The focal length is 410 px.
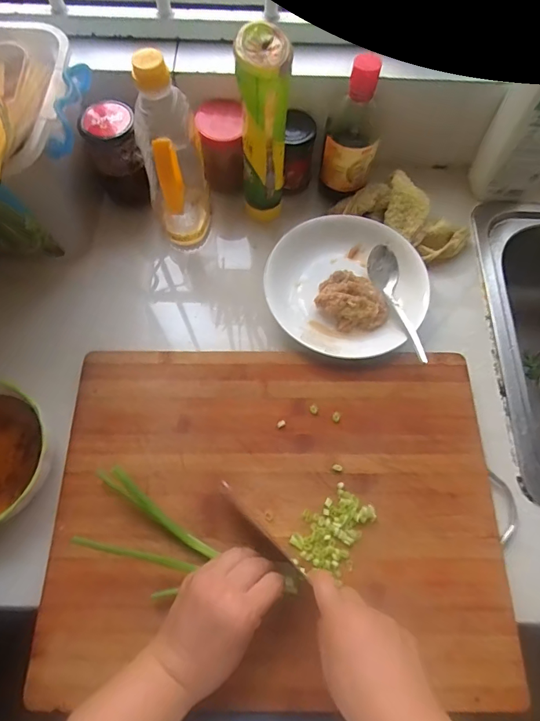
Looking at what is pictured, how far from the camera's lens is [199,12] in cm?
51.4

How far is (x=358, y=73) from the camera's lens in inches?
17.98

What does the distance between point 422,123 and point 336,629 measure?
64.4 cm

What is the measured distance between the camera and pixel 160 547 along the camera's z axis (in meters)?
0.414

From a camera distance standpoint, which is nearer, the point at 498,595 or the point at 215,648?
the point at 215,648

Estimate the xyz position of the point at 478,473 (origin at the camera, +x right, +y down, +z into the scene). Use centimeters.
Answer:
(22.3, 12.0, 43.9)

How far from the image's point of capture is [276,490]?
43.5cm

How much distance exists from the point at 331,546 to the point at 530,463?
24.7 centimetres

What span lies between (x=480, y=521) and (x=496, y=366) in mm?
194

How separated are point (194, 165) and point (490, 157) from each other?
39.2 centimetres

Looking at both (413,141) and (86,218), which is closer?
(86,218)

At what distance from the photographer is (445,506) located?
430 mm

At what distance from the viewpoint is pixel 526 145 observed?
51.1 cm

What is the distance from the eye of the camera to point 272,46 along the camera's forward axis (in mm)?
397

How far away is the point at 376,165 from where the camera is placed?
25.94 inches

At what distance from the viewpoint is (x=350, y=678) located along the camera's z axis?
30.9 cm

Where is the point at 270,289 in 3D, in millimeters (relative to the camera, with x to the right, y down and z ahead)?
(1, -89, 515)

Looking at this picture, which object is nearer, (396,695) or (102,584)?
(396,695)

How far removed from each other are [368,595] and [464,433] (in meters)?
0.198

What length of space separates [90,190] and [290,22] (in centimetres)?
33.4

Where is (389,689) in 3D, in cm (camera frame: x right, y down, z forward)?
(8.5, 23.6, 29.6)

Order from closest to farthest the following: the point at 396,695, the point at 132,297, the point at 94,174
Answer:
the point at 396,695 → the point at 94,174 → the point at 132,297

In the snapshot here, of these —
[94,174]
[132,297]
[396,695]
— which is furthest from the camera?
[132,297]
